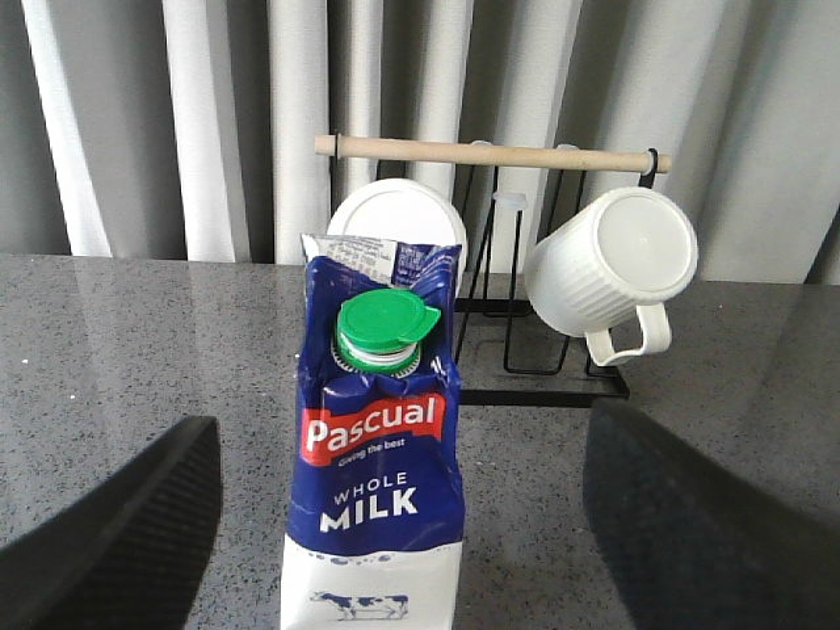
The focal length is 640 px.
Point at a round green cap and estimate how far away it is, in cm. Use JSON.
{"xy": [383, 320], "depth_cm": 21.5}
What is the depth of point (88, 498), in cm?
7.9
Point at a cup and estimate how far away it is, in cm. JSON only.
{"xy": [622, 256], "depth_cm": 38.9}
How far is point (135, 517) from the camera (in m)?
0.076
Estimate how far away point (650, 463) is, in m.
0.087
